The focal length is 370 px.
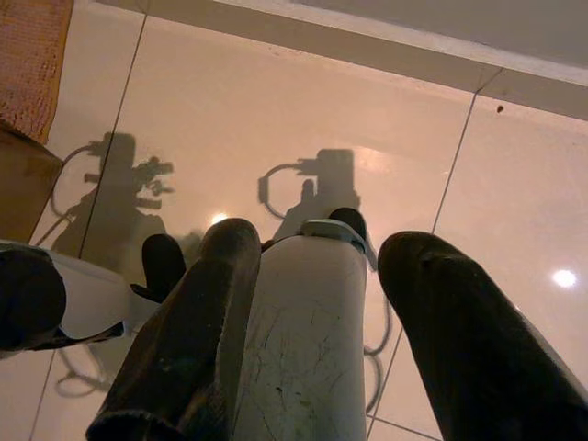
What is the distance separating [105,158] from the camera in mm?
670

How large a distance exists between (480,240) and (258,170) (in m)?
0.38

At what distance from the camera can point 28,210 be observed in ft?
2.16

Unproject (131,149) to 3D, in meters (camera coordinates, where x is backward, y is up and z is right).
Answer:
(-0.660, 0.120, -0.280)

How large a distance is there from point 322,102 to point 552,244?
42.6cm

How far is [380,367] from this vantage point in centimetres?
59.9

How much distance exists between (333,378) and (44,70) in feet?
2.62

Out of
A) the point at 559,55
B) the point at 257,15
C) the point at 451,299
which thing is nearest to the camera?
the point at 451,299

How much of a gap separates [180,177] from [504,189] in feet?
1.75

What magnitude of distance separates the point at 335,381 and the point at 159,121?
63.2 cm

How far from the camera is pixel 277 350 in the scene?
11.8 cm

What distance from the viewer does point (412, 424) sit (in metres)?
0.59

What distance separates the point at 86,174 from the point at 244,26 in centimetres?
38.4

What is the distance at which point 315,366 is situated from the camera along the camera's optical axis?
0.371ft

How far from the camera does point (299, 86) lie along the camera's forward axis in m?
0.61

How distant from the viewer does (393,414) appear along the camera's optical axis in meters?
0.60

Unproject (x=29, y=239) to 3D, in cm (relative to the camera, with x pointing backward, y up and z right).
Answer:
(-69.2, -4.2, -48.3)

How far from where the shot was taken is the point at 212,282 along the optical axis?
69 millimetres

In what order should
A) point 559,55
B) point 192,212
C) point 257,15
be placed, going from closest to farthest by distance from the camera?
point 559,55 → point 257,15 → point 192,212

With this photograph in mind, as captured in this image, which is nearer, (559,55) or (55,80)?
(559,55)

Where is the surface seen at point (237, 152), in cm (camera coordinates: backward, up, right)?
(-63.2, 11.0, -8.8)

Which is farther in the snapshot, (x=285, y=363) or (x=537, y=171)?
(x=537, y=171)

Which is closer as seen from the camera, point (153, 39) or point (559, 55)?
point (559, 55)
